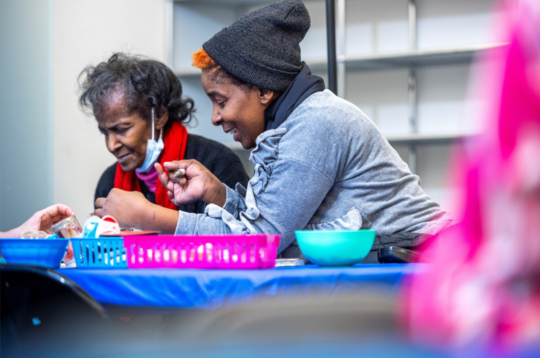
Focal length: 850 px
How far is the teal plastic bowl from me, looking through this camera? ~1.63 m.
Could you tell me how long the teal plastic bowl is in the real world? ~0.14 m.
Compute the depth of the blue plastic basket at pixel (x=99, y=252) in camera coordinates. ~1.74 m.
